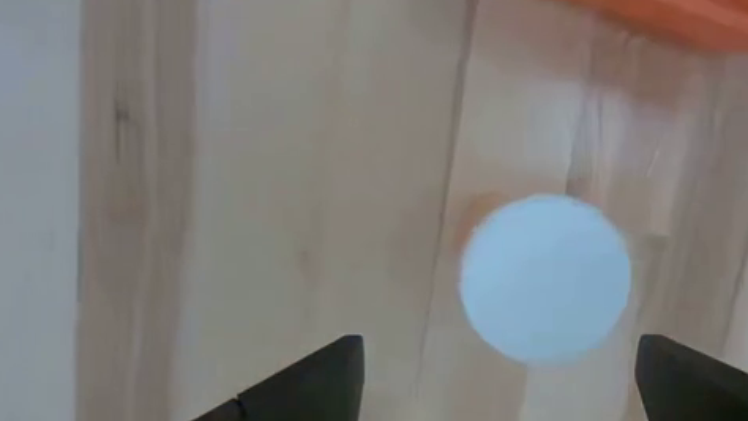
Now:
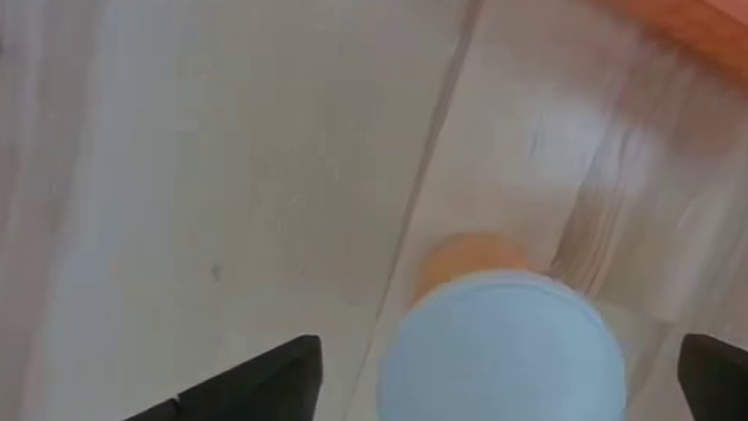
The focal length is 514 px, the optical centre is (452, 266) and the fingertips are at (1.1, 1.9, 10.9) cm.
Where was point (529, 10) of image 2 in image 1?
[510, 15]
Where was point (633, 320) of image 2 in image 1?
[634, 239]
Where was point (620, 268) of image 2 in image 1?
[616, 201]
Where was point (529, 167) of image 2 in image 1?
[532, 135]
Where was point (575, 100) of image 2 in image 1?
[557, 76]
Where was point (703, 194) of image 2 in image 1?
[668, 132]
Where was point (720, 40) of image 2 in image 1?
[652, 12]
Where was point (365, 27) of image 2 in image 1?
[388, 51]
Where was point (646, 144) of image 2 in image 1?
[616, 101]
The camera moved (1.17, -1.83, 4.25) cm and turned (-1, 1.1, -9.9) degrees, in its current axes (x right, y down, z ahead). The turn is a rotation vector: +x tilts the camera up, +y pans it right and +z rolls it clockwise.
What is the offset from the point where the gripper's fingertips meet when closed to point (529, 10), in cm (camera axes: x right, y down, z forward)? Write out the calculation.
Same point in image 1: (510, 15)
Lens distortion: small
Corrected for the turn = (510, 15) rotated by (1, -1.1, 9.9) degrees = (544, 18)
Parallax in x = 544 - 529 = 15 px
Pixels from centre = 544 - 452 = 92 px
Depth = (focal length × move right - pixels from centre × move ahead) / parallax = (514 × 1.17 - 92 × 4.25) / 15 = (601.38 - 391) / 15 = 210.38 / 15 = 14.0 cm
Right of the camera = (x - centre x) × depth / focal length = (529 - 452) × 14.0 / 514 = 2.1 cm
Down from the camera = (y - centre y) × depth / focal length = (10 - 266) × 14.0 / 514 = -7.0 cm
From the fingertips = (right, down, depth) - fingertips = (2.1, -7.0, 14.0) - (1.1, 1.9, 10.9) = (1.0, -8.9, 3.1) cm
Would closing now pinch that exact spot? no
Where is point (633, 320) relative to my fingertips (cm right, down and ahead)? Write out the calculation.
Same point in image 1: (634, 239)
Lens distortion: small
Corrected for the turn = (634, 239) rotated by (1, -1.1, 9.9) degrees = (626, 261)
Parallax in y = 261 - 320 = -59 px
Pixels from centre = 261 - 266 = -5 px
Depth = (focal length × move down - pixels from centre × move ahead) / parallax = (514 × (-1.83) - (-5) × 4.25) / (-59) = (-940.62 - (-21.25)) / (-59) = -919.37 / (-59) = 15.6 cm
Right of the camera = (x - centre x) × depth / focal length = (633 - 452) × 15.6 / 514 = 5.5 cm
Down from the camera = (y - centre y) × depth / focal length = (320 - 266) × 15.6 / 514 = 1.6 cm
From the fingertips = (right, down, depth) - fingertips = (5.5, 1.6, 15.6) - (1.1, 1.9, 10.9) = (4.4, -0.3, 4.7) cm
Would closing now pinch that exact spot? no
